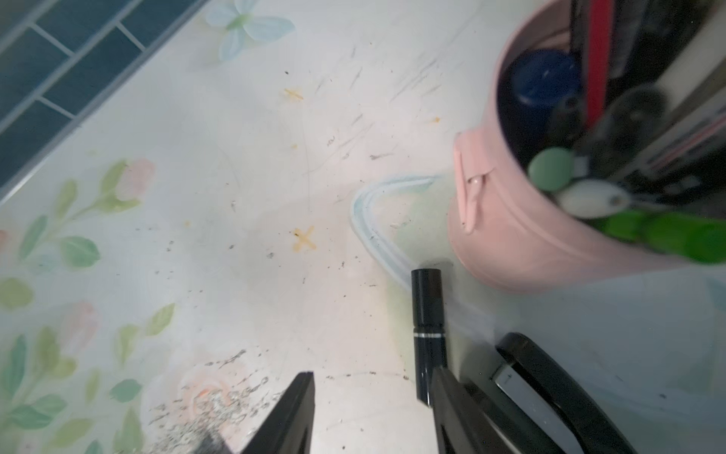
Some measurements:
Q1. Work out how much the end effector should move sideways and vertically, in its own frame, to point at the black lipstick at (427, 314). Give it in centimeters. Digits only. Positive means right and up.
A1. [3.9, -2.8]

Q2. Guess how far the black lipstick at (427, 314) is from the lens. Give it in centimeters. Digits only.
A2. 16.4

